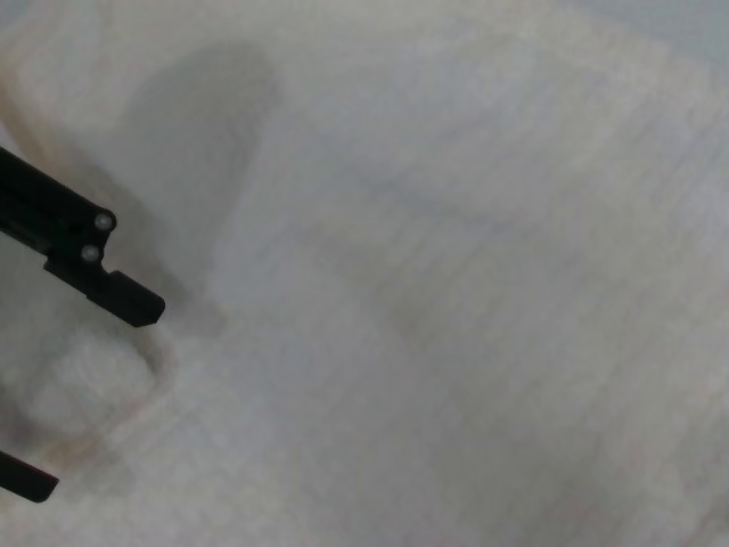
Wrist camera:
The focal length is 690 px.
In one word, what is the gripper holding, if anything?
Nothing
Distance of the cloth near x=456, y=285 from the lens?
0.227 m
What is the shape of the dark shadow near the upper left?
It is long with a rounded top end.
How much distance lies between point x=316, y=307 and the cloth near x=456, y=285, point to point?
0.047 m
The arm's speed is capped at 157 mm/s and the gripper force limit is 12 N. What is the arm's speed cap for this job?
157 mm/s
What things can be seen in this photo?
A wrinkled pale cloth-like surface and two black gripper fingers are in view.
